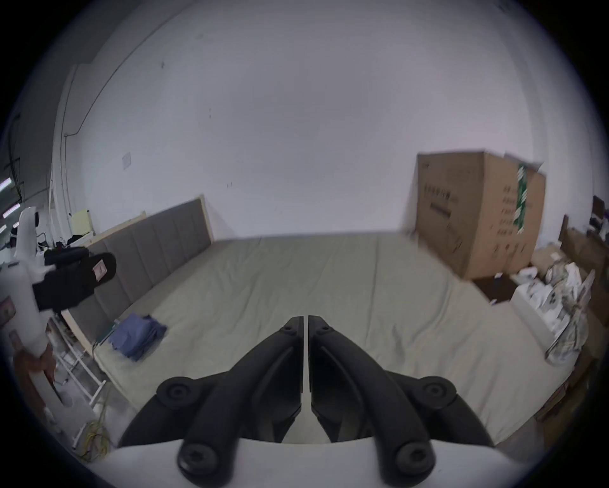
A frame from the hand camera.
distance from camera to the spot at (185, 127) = 1.003 meters
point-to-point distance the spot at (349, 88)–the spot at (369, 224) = 0.878 meters
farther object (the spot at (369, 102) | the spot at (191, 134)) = the spot at (191, 134)
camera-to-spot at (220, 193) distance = 1.189 meters
